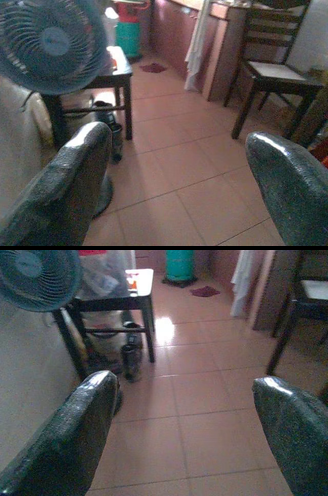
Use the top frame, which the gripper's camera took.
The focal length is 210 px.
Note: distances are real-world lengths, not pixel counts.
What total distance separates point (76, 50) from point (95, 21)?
0.082 m

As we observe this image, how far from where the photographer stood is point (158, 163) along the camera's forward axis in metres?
1.057

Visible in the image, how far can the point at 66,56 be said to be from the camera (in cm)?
47.1

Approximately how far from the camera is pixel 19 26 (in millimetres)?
411

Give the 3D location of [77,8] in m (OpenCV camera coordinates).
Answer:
(-0.198, -0.252, 0.460)

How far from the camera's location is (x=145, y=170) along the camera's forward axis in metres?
1.010

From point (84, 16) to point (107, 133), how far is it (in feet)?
1.572

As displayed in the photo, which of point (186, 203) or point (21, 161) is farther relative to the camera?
point (186, 203)

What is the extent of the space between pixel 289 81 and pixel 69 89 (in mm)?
1059

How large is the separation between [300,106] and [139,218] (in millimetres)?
1047

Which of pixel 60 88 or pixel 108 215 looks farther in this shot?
pixel 108 215

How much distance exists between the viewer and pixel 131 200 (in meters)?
0.883

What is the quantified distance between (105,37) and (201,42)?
111.9 centimetres

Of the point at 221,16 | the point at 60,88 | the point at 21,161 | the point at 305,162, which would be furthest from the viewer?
the point at 221,16

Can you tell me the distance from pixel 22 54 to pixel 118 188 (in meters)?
0.662

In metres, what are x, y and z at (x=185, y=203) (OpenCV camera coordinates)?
(0.083, 0.354, 0.897)

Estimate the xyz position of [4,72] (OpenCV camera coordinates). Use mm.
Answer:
(-327, -100, 417)

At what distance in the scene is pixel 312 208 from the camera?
6.0cm

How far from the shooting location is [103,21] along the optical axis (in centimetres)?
50.1

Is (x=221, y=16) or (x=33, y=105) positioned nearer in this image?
(x=33, y=105)

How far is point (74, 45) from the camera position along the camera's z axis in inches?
18.65

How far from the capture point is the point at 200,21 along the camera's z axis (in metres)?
1.425

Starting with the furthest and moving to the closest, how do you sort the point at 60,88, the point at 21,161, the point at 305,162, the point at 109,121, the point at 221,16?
the point at 221,16 → the point at 109,121 → the point at 21,161 → the point at 60,88 → the point at 305,162
